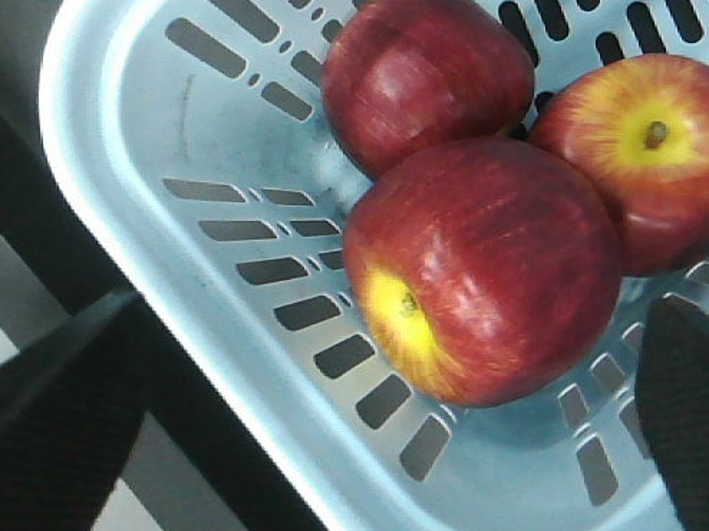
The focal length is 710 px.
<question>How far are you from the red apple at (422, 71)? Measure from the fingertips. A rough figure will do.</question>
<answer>The Euclidean distance from the gripper fingertips to the red apple at (422, 71) is 6 inches.</answer>
